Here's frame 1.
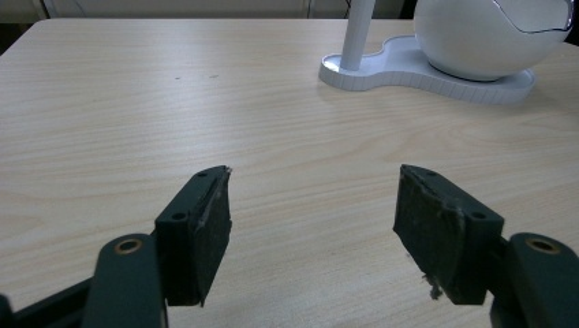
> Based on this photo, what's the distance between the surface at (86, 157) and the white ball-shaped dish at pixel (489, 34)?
32.1 cm
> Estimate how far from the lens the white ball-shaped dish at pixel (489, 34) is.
25.0 cm
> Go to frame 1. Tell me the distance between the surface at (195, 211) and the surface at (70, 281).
9.1 cm
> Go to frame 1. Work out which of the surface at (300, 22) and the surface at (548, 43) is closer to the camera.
the surface at (548, 43)
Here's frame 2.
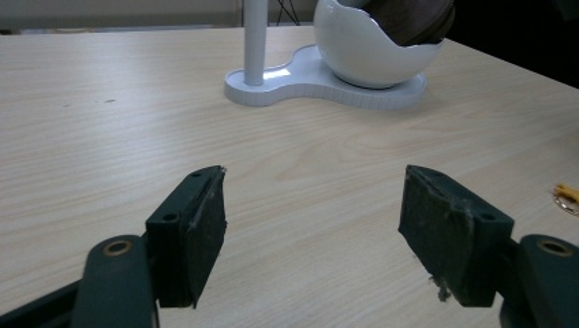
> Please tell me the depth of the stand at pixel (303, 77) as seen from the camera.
32.0 cm
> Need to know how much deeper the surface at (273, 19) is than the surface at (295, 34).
105.6 cm
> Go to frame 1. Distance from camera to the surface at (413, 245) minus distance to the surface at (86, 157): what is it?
-8.9 cm
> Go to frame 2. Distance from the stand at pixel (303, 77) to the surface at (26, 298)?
27.7 cm
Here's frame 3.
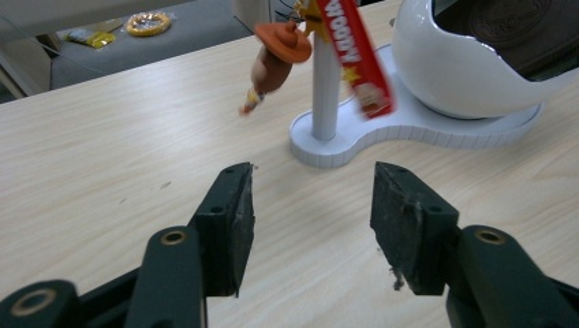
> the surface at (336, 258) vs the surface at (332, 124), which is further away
the surface at (332, 124)
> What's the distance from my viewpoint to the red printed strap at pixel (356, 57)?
16.3 cm
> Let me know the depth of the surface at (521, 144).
25.1 cm
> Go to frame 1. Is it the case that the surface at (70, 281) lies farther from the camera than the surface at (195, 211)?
yes
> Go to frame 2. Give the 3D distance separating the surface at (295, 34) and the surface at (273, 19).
119.0 cm
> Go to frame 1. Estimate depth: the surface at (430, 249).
8.0 cm
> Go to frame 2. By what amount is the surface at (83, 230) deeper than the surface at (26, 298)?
3.1 cm
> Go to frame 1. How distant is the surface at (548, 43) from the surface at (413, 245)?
28.0 cm
